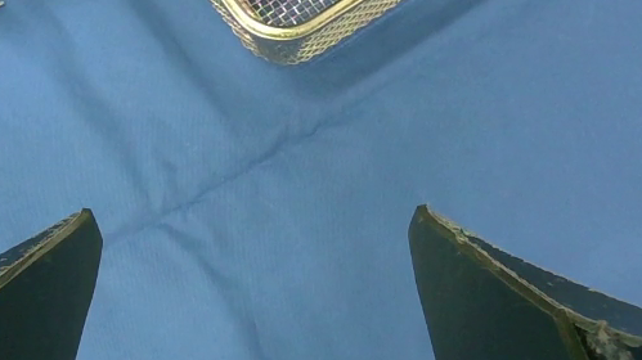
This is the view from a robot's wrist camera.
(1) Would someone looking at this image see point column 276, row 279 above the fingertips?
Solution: No.
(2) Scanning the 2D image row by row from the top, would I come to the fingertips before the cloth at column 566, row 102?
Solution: No.
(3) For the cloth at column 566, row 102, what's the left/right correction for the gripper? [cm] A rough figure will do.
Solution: 18 centimeters to the right.
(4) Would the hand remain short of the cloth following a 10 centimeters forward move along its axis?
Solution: Yes.
